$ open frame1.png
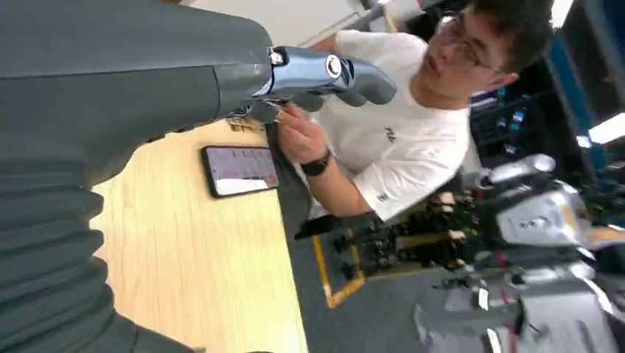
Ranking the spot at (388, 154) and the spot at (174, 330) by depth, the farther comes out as the spot at (388, 154).
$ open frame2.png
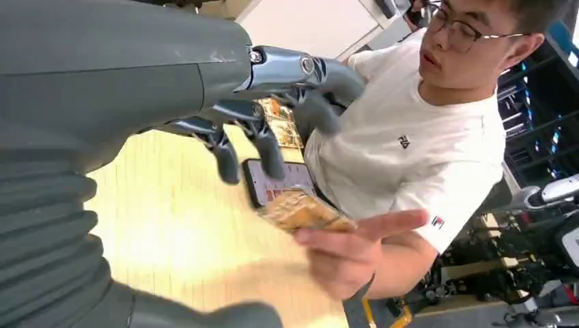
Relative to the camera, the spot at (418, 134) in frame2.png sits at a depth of 0.522 m.
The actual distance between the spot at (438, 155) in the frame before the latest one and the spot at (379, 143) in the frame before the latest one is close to 0.124 m.
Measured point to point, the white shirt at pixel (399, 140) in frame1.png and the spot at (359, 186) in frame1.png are 0.131 m apart.
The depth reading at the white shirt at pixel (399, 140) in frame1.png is 0.683 m.
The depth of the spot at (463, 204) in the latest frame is 0.455 m.
